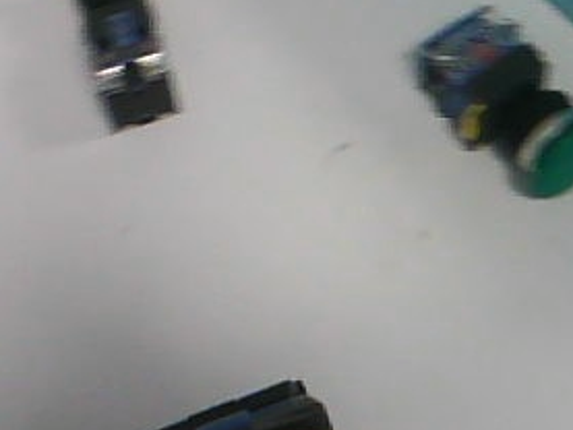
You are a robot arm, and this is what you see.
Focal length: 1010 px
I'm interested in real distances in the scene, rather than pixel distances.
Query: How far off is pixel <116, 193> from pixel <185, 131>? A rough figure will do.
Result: 4cm.
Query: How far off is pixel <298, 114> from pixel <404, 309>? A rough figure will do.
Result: 10cm.
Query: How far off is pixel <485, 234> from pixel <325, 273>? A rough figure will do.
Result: 6cm.
